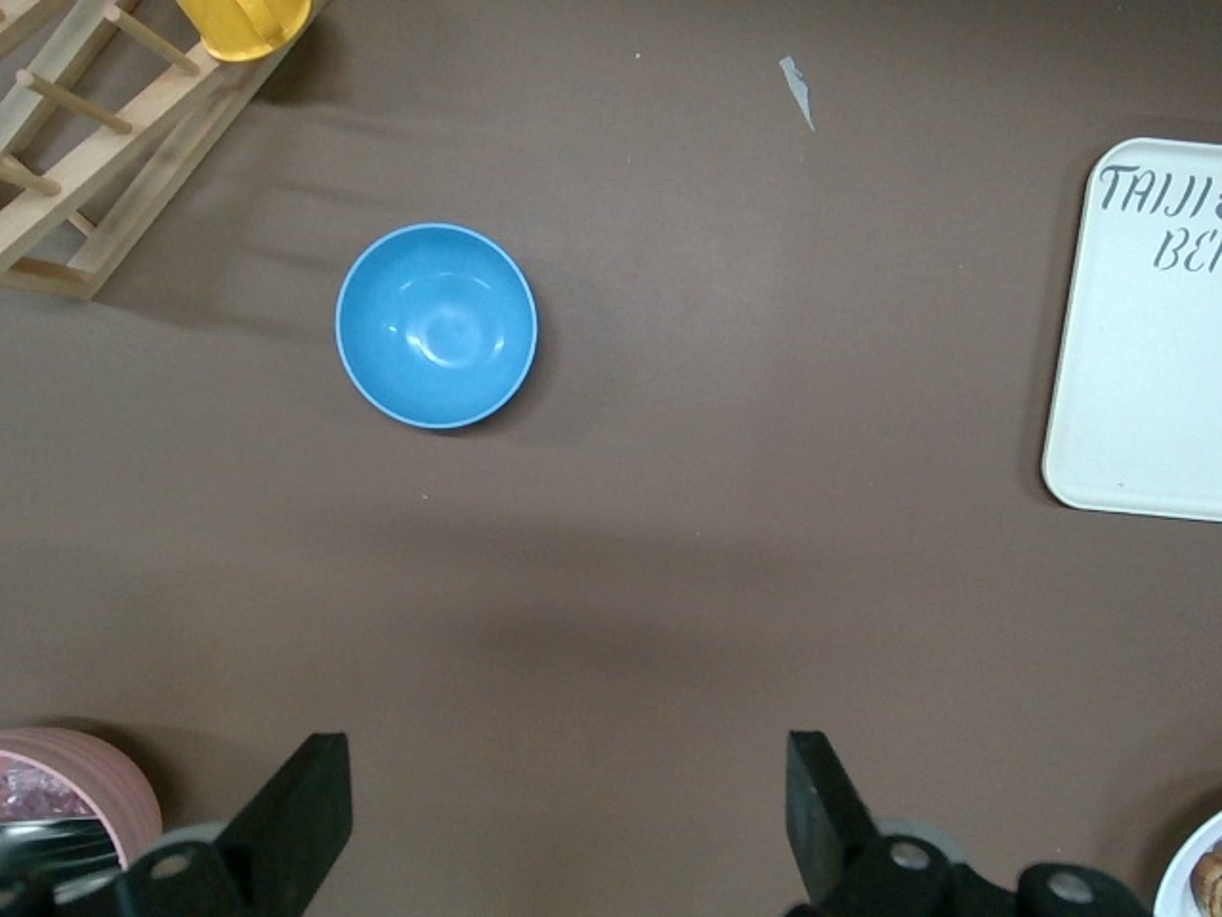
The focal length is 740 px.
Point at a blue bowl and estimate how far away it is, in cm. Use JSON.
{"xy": [434, 314], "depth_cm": 52.6}
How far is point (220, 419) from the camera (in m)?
0.55
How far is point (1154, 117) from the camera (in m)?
0.52
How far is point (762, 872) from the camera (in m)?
0.59
